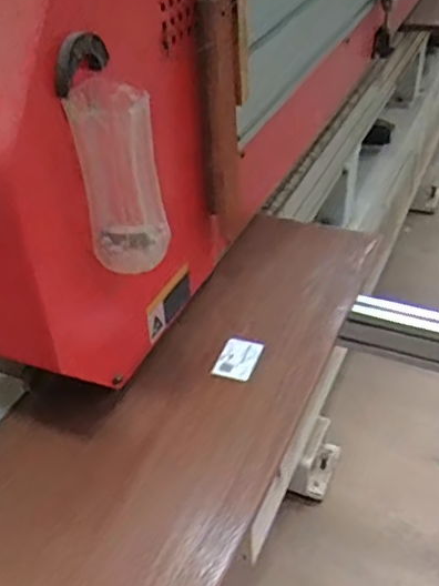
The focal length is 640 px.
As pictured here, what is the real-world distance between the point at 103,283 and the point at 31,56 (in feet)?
0.67

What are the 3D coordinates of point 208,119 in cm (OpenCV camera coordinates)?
(-1.2, -18.8, 70.6)

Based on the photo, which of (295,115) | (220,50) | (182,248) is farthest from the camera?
(295,115)

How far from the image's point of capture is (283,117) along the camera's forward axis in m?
1.67

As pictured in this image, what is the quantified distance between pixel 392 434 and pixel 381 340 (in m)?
0.86

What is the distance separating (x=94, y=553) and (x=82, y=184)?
31.4cm

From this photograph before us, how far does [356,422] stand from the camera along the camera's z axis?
1752mm

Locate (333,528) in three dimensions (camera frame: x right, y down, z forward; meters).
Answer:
(0.288, 0.599, 1.607)

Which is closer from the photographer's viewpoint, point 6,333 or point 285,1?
point 6,333

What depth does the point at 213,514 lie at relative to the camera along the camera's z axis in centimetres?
56.0

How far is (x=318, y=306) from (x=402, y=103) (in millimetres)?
1534

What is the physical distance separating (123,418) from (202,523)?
14.7 centimetres

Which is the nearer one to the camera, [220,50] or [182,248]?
[220,50]

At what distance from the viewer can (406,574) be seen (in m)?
1.52

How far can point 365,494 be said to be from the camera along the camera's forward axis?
1684 mm

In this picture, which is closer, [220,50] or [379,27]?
[220,50]

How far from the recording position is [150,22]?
23.19 inches

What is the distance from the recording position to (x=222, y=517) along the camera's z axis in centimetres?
55.7

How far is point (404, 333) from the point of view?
3.175ft

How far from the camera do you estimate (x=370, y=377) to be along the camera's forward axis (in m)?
1.76

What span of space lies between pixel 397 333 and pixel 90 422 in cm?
51.5

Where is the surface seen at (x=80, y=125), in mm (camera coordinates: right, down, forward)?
(-108, -129, 497)

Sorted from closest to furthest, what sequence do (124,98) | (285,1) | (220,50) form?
(124,98)
(220,50)
(285,1)
